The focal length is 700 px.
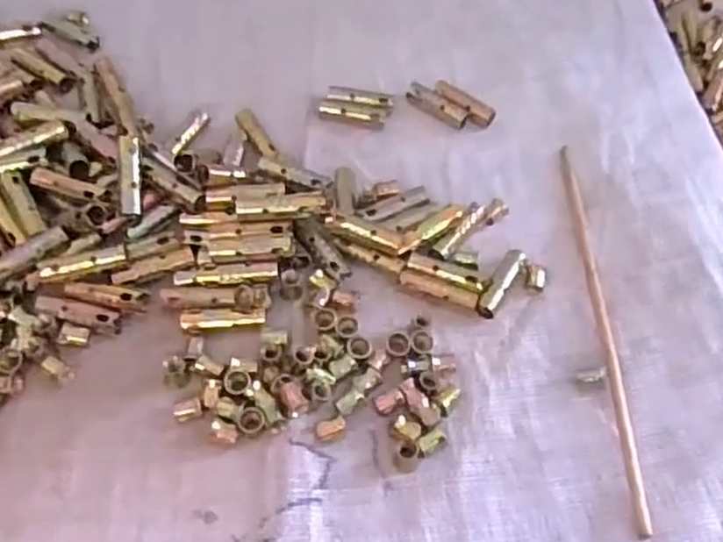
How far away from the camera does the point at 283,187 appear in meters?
0.37

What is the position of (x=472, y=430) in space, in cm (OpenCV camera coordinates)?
(5.1, 7.3, 32.0)

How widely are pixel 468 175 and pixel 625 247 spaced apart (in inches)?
3.74

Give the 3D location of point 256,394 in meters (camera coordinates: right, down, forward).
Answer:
(-0.047, 0.056, 0.315)

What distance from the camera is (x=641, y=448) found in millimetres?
307

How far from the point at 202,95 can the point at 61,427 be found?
0.21 meters

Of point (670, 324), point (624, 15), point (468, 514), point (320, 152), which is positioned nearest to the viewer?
point (468, 514)

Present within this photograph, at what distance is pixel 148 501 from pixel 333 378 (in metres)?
0.10

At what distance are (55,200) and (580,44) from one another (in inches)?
12.98

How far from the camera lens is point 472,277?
0.35 metres

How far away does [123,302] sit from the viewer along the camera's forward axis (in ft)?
1.09

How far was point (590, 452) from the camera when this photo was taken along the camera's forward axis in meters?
0.31

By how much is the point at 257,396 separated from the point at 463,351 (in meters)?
0.10

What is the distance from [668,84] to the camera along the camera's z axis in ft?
1.40

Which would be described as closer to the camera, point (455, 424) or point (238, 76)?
point (455, 424)

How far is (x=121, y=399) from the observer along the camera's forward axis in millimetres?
317

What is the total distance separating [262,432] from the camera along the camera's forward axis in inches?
12.19

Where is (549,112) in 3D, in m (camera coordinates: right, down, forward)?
(0.114, -0.096, 0.422)

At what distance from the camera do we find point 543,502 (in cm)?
29.9

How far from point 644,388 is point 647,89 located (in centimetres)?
19.5

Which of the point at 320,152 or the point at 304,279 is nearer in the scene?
the point at 304,279

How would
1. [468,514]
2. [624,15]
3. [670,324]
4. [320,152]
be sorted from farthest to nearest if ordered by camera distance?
[624,15] → [320,152] → [670,324] → [468,514]

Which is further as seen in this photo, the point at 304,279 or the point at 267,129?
the point at 267,129
